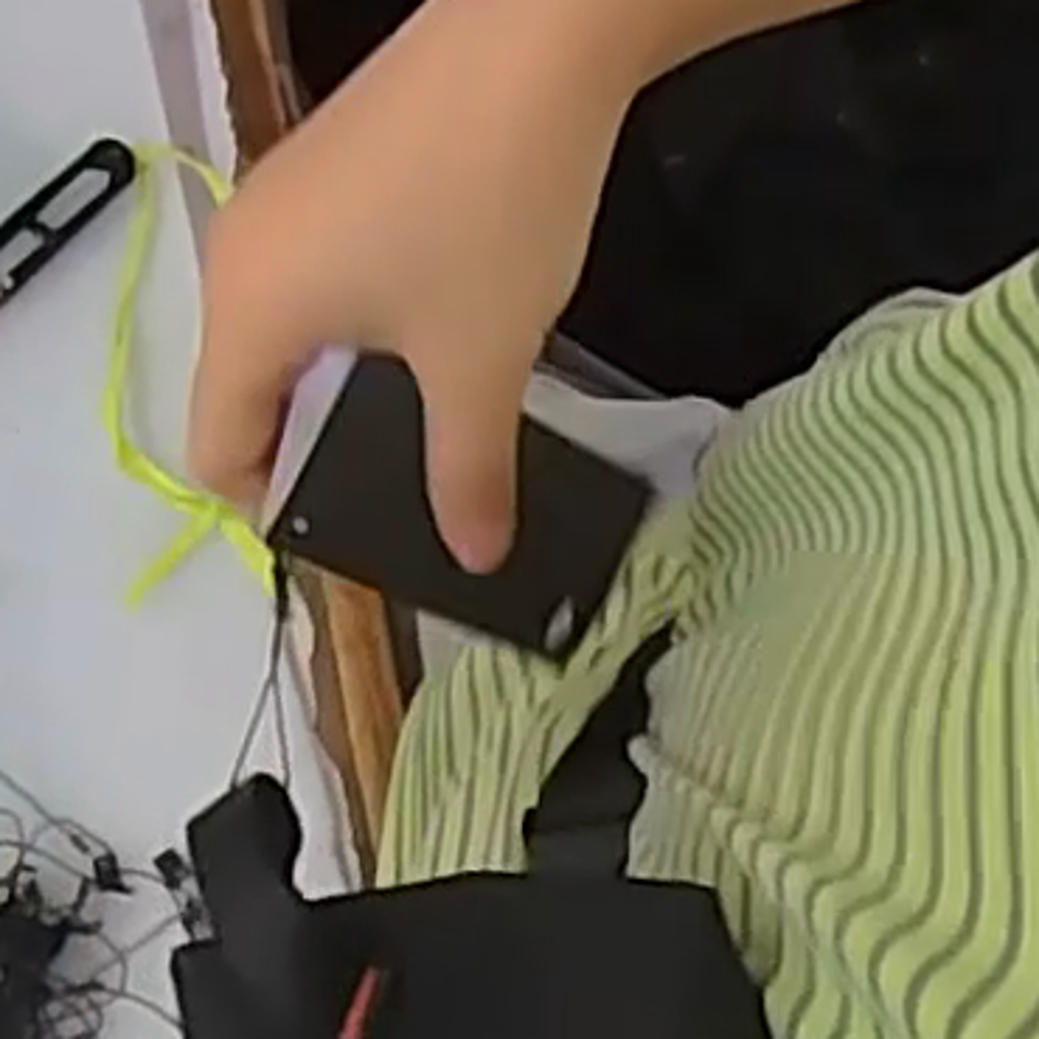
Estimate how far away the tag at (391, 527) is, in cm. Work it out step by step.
Opposite edges: (283, 438), (620, 570)
Physical span ~ 7.8 cm
Span in the image = sqrt((620 - 283)**2 + (570 - 438)**2) = 362 px
Focal length ~ 1820 px
Distance from the camera = focal length * physical span / span in the image = 1820 * 7.8 / 362 = 39.2 cm
